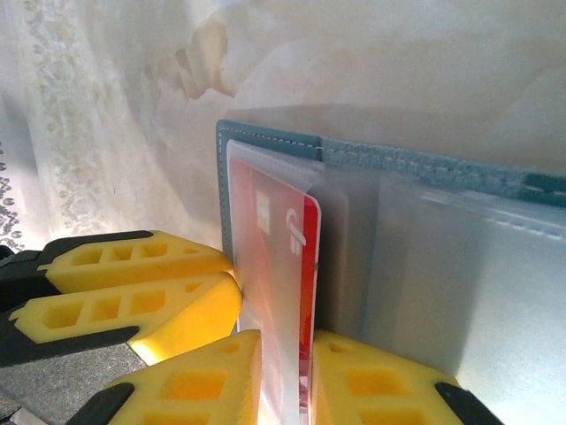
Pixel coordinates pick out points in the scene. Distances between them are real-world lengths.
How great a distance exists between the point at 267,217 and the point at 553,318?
0.07m

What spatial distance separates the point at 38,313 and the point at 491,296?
11.9cm

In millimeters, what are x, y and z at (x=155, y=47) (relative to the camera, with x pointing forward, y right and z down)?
(161, -60, -79)

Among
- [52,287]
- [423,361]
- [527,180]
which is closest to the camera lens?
[527,180]

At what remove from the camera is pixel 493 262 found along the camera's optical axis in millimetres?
66

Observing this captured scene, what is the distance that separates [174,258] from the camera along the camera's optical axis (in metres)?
0.13

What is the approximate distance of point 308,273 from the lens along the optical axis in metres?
0.08

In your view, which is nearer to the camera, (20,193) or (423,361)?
(423,361)

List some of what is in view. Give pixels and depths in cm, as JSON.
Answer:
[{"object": "holder", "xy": [398, 164], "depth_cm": 8.0}, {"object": "card", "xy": [306, 257], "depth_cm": 8.1}]

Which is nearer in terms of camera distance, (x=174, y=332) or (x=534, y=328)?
(x=534, y=328)

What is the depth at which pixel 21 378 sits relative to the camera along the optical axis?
8.8 cm

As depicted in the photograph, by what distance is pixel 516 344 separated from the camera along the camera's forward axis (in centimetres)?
6.6

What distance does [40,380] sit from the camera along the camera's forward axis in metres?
0.09

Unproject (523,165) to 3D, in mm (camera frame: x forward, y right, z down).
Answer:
(63, 44, -9)

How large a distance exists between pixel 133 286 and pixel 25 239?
62.9 centimetres

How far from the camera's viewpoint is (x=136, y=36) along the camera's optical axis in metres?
0.17

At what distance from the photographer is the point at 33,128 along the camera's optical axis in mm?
495

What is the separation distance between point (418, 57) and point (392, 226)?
3.7cm
